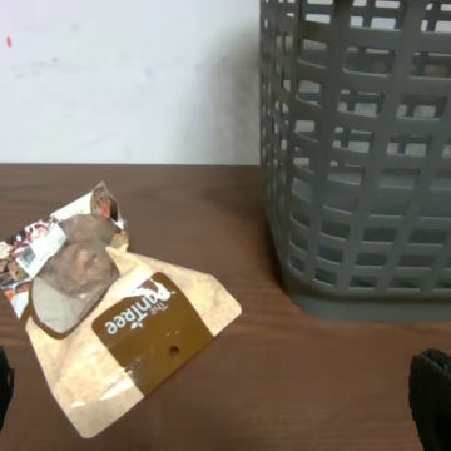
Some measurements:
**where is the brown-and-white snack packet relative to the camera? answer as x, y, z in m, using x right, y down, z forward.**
-0.066, 0.064, 0.299

